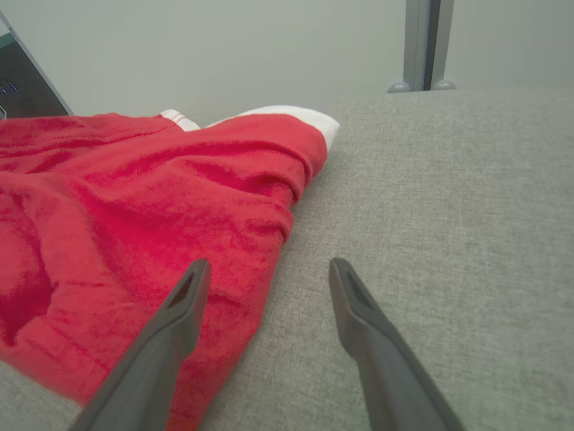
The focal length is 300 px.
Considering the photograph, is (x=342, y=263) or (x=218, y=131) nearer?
(x=342, y=263)

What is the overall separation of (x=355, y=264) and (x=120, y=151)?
12.6cm

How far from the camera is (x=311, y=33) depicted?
0.561 metres

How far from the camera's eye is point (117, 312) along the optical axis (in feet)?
0.295

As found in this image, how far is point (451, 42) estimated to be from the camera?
1.648 feet

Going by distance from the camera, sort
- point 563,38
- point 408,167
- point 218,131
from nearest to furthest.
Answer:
point 218,131 → point 408,167 → point 563,38

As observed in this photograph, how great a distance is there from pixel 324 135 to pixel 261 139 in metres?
0.043

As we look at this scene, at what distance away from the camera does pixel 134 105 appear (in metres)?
0.824

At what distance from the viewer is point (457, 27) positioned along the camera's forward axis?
19.16 inches

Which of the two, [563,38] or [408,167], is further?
[563,38]

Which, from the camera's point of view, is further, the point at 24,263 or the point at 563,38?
the point at 563,38

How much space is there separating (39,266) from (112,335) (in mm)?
45

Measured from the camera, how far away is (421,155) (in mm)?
181

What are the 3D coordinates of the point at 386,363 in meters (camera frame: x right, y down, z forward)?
(0.023, 0.034, 0.068)

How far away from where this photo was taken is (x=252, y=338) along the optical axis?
0.117 meters

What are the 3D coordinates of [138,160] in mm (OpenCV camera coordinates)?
(-70, -26, 134)

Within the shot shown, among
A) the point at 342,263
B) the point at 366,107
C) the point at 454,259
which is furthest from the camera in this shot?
the point at 366,107

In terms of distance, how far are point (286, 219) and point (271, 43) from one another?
0.576 m

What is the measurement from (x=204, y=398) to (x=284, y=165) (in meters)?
0.099

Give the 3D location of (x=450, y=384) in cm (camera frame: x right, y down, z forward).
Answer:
(5.2, 5.3, 9.2)

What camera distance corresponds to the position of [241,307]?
10.8cm

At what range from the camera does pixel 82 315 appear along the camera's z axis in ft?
0.284

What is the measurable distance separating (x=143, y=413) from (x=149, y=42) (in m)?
0.811
